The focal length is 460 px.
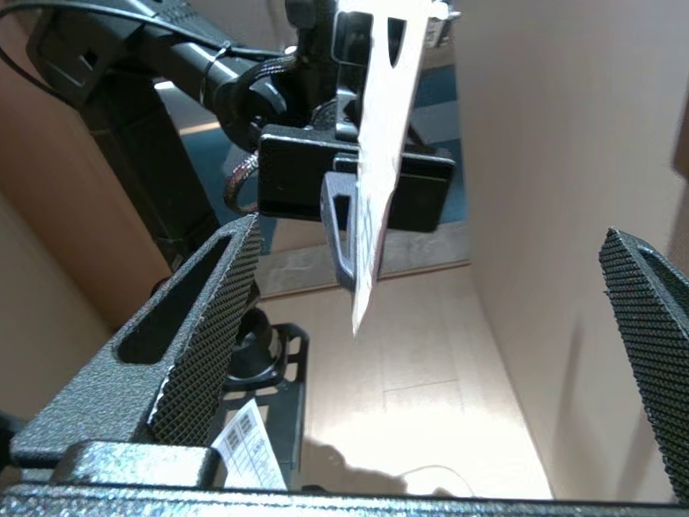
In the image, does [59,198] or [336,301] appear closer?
[59,198]

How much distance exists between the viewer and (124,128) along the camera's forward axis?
0.53 meters

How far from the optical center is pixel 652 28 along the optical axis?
318 millimetres

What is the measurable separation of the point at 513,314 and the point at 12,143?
1.15m

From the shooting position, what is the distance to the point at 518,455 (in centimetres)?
97.7

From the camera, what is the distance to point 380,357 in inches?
50.62

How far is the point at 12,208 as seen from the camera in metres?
1.16

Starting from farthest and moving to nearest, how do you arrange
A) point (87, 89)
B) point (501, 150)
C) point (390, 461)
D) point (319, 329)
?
point (319, 329)
point (390, 461)
point (501, 150)
point (87, 89)

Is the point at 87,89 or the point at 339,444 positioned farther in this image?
the point at 339,444

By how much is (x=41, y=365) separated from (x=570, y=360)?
115.9cm

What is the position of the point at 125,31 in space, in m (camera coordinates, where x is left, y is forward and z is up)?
(0.212, 0.469, 0.221)

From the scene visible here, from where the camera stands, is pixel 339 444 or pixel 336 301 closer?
pixel 339 444

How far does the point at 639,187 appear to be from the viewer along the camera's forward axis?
0.38 metres

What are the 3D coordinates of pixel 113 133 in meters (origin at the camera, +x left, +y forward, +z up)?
(0.247, 0.521, 0.135)

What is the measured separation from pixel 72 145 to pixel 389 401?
3.124 feet

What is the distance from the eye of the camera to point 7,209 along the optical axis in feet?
3.75

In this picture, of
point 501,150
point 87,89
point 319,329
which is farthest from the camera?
point 319,329

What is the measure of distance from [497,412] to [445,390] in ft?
0.45

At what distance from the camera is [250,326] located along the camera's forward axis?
2.130 feet

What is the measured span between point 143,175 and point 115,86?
0.10 meters

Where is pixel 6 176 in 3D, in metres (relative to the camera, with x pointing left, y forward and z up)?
(0.762, 1.117, 0.186)

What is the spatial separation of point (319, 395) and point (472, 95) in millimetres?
834

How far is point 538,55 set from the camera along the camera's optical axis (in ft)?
1.80
